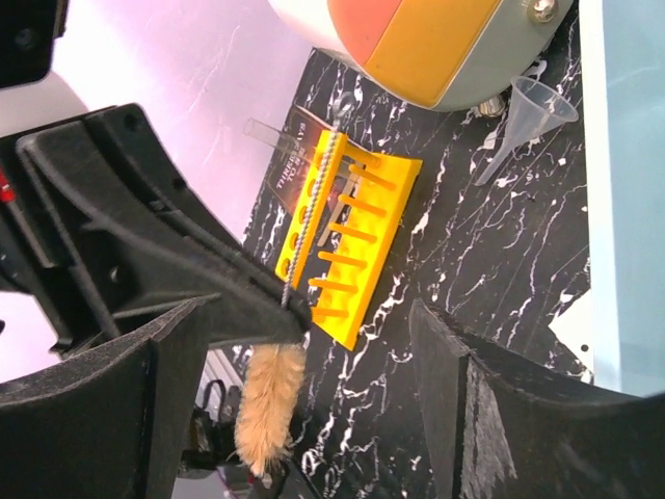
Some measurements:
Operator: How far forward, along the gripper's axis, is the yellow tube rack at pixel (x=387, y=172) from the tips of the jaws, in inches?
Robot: 13.1 in
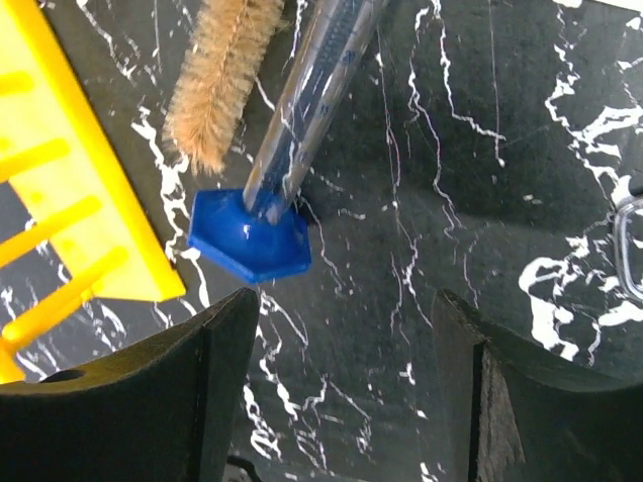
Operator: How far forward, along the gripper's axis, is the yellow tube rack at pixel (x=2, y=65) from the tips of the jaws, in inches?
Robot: 4.5 in
